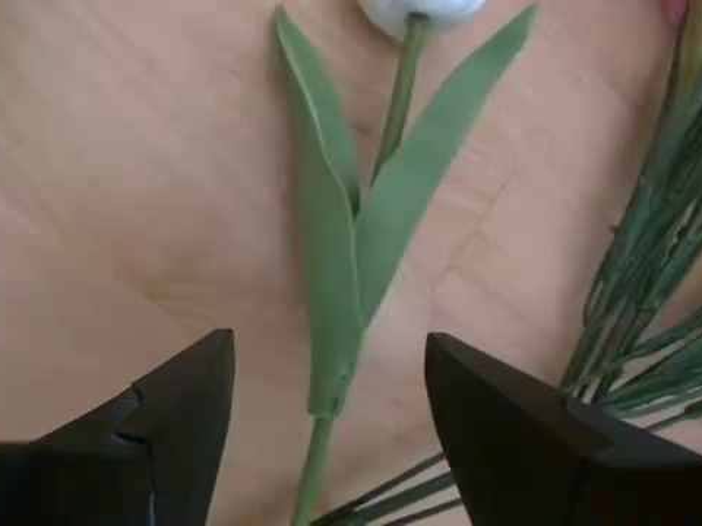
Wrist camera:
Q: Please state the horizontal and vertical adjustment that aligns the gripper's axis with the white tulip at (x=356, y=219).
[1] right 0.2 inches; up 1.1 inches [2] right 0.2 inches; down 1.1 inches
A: [1]
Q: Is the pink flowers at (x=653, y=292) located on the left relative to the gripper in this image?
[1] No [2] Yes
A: [1]
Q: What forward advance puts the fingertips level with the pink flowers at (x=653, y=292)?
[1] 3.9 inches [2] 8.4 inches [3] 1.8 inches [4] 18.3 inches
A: [3]
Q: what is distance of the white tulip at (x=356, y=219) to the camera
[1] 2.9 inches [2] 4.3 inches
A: [2]
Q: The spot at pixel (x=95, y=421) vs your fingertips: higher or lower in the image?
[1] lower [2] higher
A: [1]
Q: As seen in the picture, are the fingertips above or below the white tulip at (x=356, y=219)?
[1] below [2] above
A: [1]
